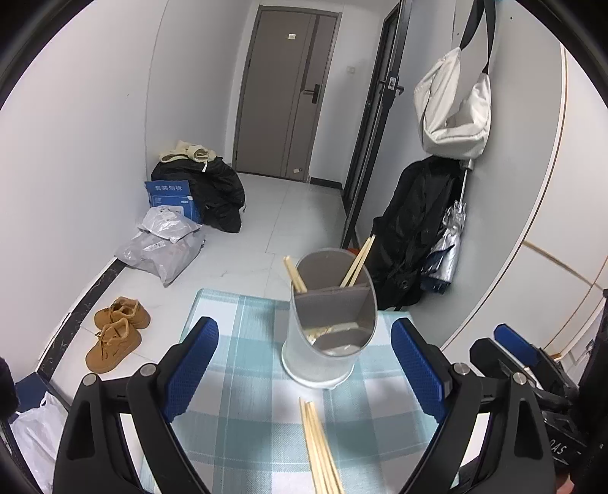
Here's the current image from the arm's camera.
Measured from the camera, the closer of point x=347, y=335 and point x=440, y=171 is point x=347, y=335.
Point x=484, y=350 and point x=239, y=118 sit about 104.2 in from each other.
The camera is separated from point x=167, y=93 by 36.5 in.
The picture puts point x=424, y=177 at a depth of 18.8 in.
Point x=394, y=303 and point x=440, y=171 are 14.8 in apart.
